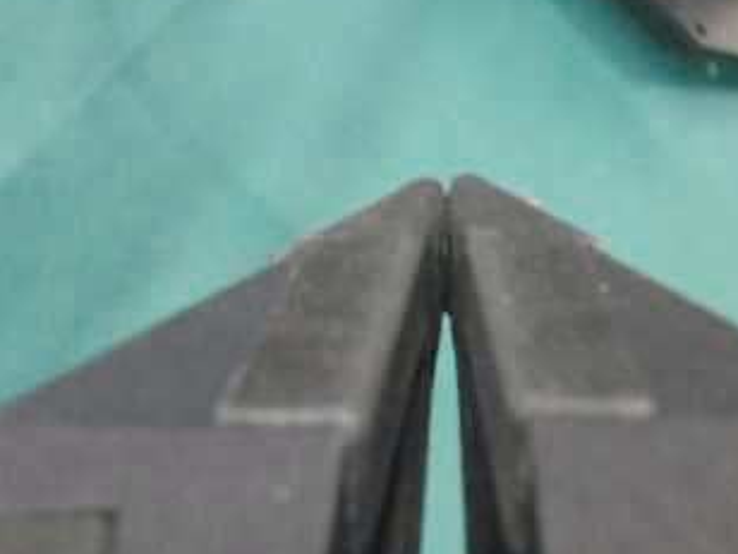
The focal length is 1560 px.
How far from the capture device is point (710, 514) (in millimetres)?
81

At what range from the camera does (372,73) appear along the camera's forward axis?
18.84 inches

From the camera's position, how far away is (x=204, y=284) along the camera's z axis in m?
0.398

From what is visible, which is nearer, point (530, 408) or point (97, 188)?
point (530, 408)

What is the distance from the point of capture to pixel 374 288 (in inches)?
4.70

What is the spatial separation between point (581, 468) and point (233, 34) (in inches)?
14.78

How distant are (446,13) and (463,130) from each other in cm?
4.8

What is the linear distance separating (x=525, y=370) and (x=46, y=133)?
1.005ft

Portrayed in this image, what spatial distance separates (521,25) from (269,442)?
468 mm

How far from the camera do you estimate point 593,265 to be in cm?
12.4

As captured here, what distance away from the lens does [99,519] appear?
82 millimetres

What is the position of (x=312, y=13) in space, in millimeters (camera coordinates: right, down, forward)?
(-17, -81, 475)

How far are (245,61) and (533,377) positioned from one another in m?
0.357

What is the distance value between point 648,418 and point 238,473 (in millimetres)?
24

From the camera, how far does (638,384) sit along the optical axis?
96mm

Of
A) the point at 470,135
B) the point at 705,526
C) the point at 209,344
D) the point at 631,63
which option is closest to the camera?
the point at 705,526

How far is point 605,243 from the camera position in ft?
1.678

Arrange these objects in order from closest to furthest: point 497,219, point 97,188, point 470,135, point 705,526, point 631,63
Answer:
1. point 705,526
2. point 497,219
3. point 97,188
4. point 470,135
5. point 631,63

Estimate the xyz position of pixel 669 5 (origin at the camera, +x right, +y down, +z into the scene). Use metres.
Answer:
(0.113, -0.101, 0.576)

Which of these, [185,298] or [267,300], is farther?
[185,298]

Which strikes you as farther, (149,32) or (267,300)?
(149,32)

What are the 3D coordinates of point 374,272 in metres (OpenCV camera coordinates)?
(0.000, 0.000, 0.124)

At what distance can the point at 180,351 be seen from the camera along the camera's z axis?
0.339 feet
